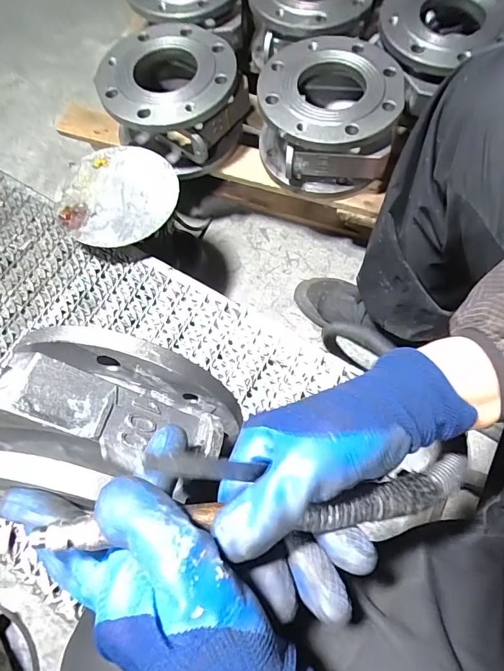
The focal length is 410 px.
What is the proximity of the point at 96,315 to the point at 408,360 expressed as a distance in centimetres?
43.0

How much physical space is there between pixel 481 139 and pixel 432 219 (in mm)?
86

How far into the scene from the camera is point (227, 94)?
621 millimetres

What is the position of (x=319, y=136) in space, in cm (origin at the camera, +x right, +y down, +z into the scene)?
(9.3, -27.6, 56.7)

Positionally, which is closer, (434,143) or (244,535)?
(244,535)

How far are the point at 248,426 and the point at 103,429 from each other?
0.335 feet

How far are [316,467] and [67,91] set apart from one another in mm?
1106

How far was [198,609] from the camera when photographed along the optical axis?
0.558 ft

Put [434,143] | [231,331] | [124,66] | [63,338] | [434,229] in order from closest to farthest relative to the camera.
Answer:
1. [63,338]
2. [434,143]
3. [434,229]
4. [231,331]
5. [124,66]

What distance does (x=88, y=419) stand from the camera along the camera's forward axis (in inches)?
10.57

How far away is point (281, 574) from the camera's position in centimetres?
21.5

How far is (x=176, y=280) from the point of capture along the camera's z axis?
550 millimetres

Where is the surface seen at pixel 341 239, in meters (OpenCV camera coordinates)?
(0.176, -0.189, 0.809)

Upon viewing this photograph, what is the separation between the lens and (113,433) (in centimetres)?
27.2

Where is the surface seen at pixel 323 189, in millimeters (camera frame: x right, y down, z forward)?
(116, -238, 666)

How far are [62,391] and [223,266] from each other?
0.550 meters

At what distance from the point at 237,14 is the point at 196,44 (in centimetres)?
12.9

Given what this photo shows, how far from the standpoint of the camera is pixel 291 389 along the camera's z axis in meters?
0.498

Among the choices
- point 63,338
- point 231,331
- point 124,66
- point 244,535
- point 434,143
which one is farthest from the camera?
point 124,66

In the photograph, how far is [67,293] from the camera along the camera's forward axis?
556 mm

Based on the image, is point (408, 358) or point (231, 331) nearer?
point (408, 358)

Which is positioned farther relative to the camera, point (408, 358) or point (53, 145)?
point (53, 145)

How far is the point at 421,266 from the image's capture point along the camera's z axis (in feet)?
1.552
